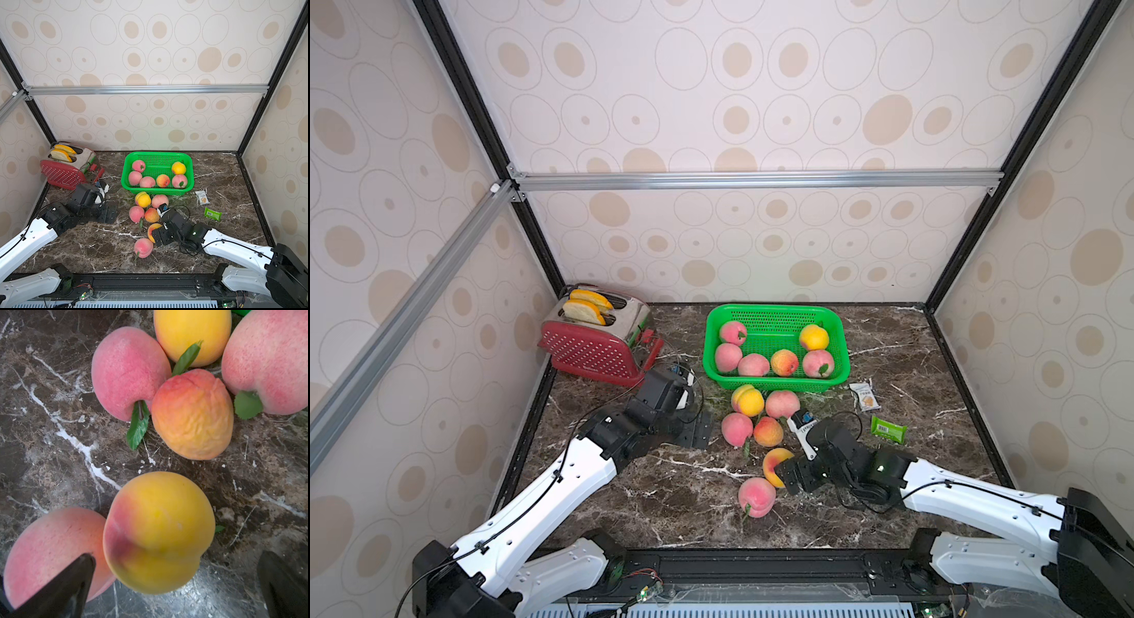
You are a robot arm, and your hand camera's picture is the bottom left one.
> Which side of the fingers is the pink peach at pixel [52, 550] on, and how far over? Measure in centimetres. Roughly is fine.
left by 8cm
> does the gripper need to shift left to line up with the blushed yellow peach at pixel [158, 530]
yes
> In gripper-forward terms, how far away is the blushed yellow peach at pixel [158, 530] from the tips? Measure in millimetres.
10mm
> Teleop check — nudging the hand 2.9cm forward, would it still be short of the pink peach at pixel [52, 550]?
no
